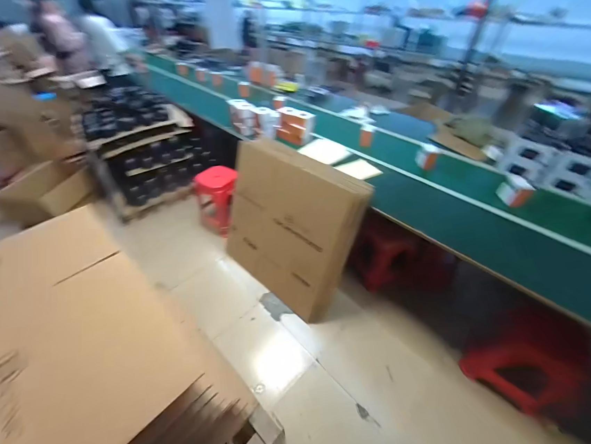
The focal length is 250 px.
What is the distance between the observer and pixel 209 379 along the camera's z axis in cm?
105.4

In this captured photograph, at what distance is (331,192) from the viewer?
118.8 cm

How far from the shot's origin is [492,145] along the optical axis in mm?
1536

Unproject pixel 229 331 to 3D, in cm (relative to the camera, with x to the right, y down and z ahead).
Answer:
(-36.9, 61.6, 141.2)

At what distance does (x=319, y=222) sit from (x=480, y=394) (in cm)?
117.8

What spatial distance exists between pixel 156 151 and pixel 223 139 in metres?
0.555

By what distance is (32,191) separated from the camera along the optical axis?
6.378 ft

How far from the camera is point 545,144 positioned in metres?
1.356

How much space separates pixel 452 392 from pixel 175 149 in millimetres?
2505

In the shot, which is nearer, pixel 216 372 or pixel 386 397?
pixel 216 372

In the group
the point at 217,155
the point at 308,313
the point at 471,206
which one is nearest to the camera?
the point at 471,206

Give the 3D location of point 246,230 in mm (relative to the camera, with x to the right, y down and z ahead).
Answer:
(-325, 56, 1654)

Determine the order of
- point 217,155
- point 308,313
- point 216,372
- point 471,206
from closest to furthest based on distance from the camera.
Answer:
point 216,372 < point 471,206 < point 308,313 < point 217,155

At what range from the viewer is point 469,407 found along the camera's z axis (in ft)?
4.139

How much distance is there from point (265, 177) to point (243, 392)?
41.72 inches

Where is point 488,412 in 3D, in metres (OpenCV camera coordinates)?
(0.953, 0.937, 1.237)

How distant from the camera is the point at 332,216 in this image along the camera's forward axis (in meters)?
1.227

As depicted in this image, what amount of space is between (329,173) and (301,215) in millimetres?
274

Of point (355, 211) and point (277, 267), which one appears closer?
point (355, 211)

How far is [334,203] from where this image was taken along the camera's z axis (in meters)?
1.197

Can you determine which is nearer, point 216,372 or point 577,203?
point 216,372

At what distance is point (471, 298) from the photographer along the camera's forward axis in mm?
1452

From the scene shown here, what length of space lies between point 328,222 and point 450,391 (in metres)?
1.094
